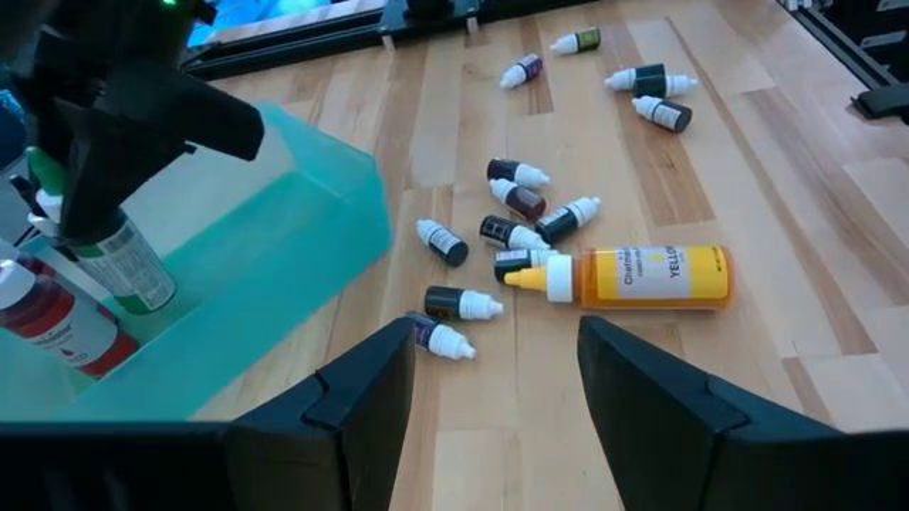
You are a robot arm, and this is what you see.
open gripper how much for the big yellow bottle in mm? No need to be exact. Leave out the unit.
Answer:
33
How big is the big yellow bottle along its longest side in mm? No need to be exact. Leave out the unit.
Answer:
121
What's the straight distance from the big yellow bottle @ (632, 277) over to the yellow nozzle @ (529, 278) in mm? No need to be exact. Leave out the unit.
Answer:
58
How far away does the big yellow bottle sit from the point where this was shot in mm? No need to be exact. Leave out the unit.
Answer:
245
